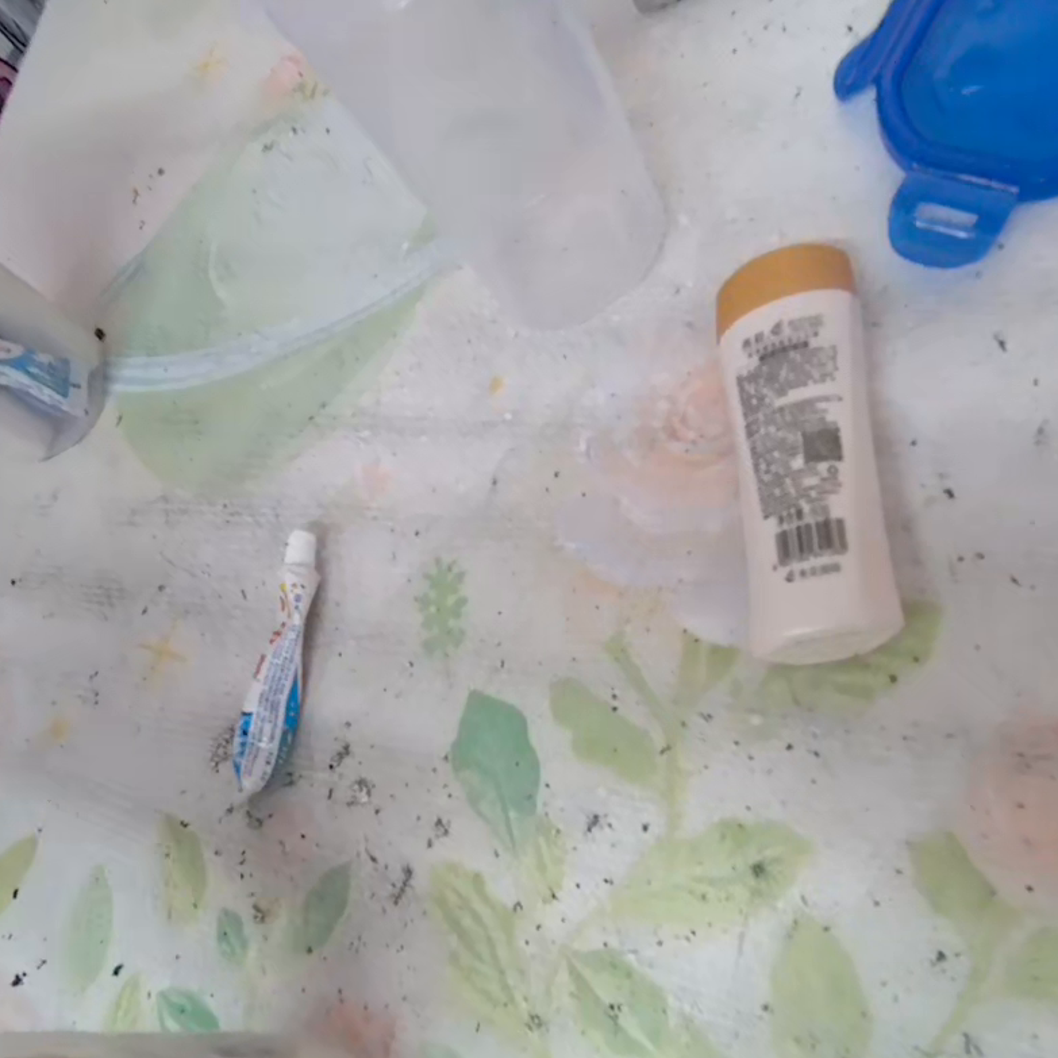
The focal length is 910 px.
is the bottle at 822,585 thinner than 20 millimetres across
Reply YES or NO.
NO
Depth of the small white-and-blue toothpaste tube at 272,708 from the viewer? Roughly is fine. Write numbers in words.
three hundred thirty-one millimetres
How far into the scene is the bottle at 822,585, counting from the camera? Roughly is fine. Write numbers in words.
two hundred forty-one millimetres
